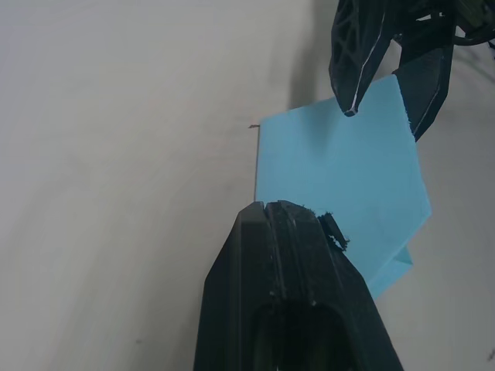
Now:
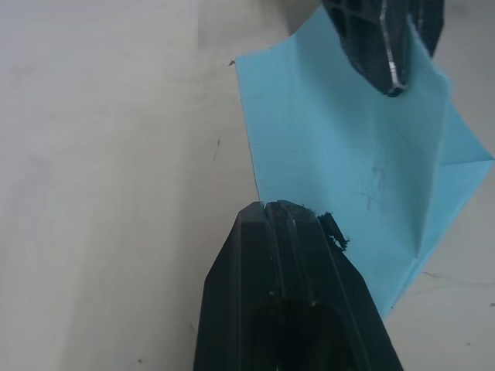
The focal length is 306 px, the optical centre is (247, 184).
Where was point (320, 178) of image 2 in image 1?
hidden
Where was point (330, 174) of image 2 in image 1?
hidden
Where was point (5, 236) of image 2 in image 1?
[28, 224]
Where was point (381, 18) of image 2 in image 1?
moved
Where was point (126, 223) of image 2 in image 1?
[143, 243]
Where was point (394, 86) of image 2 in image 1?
moved
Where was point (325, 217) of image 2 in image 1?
on the gripper
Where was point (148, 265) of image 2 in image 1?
[156, 285]
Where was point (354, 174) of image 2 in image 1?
hidden
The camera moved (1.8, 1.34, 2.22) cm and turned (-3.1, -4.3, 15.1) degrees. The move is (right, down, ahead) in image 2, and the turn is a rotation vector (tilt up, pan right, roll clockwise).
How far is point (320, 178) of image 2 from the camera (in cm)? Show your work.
In image 1: hidden, so can't triangulate
Estimated depth ≈ 10.1 cm
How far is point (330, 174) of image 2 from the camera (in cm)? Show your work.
In image 1: hidden, so can't triangulate
Estimated depth ≈ 10.0 cm
